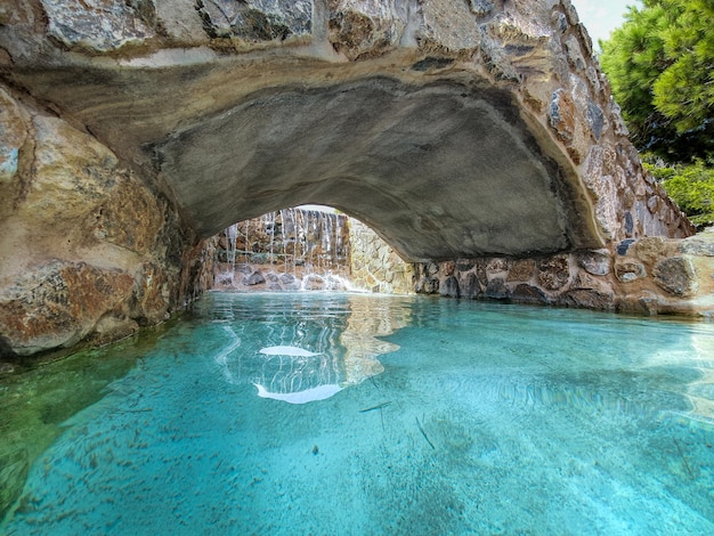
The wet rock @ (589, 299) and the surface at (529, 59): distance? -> about 135 centimetres
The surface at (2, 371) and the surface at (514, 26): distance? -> about 195 centimetres
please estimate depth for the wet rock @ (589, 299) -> about 230 centimetres
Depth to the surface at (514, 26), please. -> about 154 centimetres
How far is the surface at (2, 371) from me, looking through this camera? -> about 105 centimetres
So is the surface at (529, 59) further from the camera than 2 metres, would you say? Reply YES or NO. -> NO
